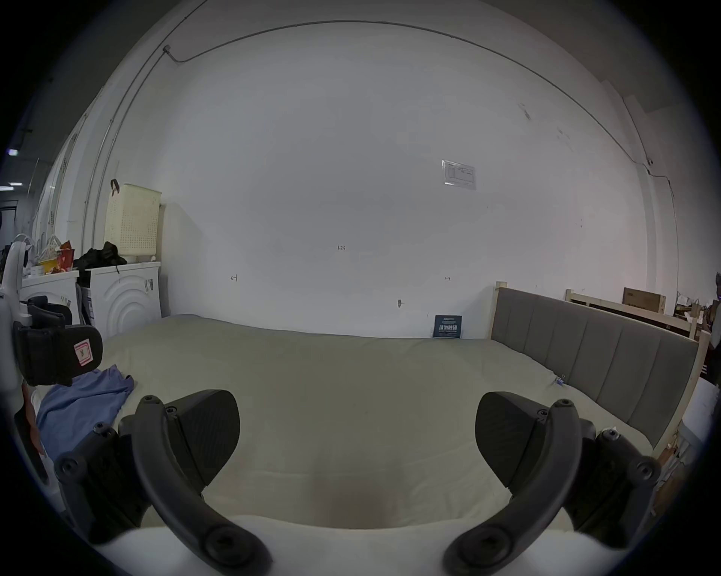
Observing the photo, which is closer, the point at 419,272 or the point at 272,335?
the point at 272,335

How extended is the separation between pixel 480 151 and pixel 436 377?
4.472 feet

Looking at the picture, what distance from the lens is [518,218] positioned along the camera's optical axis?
111.6 cm

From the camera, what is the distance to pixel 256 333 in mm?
1020

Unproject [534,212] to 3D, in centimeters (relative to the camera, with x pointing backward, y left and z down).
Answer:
(-111.1, -121.8, -53.5)

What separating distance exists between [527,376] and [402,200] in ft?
3.377

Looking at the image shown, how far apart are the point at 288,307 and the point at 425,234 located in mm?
861

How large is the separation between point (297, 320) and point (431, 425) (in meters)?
0.906

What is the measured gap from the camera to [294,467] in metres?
0.300

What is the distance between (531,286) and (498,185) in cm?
72.3

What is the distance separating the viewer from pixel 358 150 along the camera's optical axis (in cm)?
105.2

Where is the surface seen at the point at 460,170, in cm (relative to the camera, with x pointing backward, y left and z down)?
(-107.6, -60.6, -71.9)

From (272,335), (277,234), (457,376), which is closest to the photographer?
(457,376)

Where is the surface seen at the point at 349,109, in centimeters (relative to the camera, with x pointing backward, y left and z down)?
(-100.8, 6.9, -110.1)

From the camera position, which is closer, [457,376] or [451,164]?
[457,376]

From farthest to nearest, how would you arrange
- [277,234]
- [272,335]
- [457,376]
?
1. [277,234]
2. [272,335]
3. [457,376]

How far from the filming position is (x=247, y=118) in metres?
0.988

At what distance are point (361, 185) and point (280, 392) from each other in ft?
3.424

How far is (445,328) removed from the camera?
46.52 inches

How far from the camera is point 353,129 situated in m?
1.031

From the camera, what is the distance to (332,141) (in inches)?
40.94

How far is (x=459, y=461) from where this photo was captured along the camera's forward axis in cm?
31.7

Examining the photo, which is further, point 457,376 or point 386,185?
point 386,185
